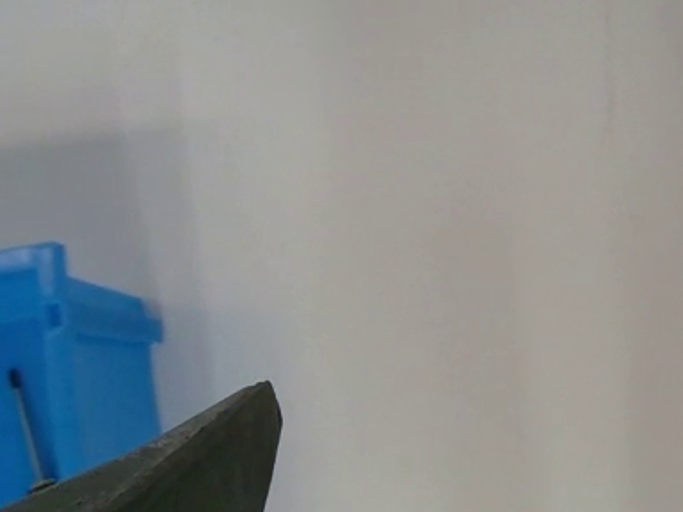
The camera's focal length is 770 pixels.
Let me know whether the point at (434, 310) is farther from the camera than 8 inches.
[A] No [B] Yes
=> B
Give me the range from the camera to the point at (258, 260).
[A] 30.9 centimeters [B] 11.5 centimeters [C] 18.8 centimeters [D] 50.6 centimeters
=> D
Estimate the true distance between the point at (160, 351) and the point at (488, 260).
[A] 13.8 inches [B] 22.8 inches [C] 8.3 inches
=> C
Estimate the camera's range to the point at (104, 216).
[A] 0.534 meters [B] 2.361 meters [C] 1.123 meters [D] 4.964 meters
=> A
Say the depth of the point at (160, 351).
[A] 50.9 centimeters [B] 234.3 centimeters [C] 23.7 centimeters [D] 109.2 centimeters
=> A
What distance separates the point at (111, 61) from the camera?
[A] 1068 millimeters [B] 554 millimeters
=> B
